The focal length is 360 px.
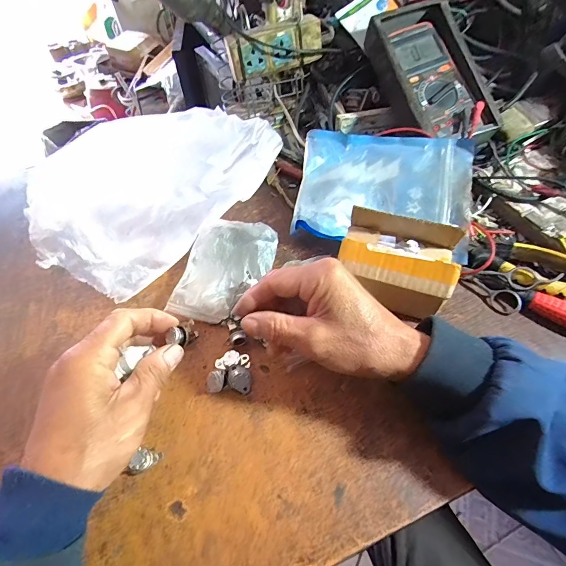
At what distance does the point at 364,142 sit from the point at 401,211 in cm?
10.4

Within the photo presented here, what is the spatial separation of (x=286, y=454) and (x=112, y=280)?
0.770 ft

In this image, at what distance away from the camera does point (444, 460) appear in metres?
0.285

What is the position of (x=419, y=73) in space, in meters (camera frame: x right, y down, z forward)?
(0.189, -0.288, 0.490)

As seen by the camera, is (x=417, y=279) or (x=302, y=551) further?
(x=417, y=279)

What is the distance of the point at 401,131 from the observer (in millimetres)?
466

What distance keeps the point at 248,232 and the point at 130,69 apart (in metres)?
2.173

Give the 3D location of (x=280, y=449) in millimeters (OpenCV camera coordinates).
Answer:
(-2, 138, 295)

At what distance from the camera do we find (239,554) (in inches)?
9.94

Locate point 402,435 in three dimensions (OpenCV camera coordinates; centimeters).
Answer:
(10.1, 12.8, 30.0)

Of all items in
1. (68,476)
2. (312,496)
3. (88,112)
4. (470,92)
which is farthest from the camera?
(88,112)

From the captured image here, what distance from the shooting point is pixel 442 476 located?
0.281 meters

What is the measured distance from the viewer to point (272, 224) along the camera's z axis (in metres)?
0.460

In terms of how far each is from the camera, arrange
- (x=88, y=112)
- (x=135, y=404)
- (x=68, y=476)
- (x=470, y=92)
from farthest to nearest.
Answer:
1. (x=88, y=112)
2. (x=470, y=92)
3. (x=135, y=404)
4. (x=68, y=476)

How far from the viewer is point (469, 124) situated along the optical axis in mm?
472

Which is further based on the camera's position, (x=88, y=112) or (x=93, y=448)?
(x=88, y=112)

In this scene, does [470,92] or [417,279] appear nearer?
[417,279]

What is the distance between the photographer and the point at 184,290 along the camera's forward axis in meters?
0.380

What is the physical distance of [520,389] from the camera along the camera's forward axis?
0.229 metres

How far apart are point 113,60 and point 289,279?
240.2 centimetres

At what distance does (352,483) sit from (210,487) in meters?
0.112

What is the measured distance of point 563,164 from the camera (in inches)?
18.23

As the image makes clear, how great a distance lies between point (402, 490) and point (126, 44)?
249.7 cm
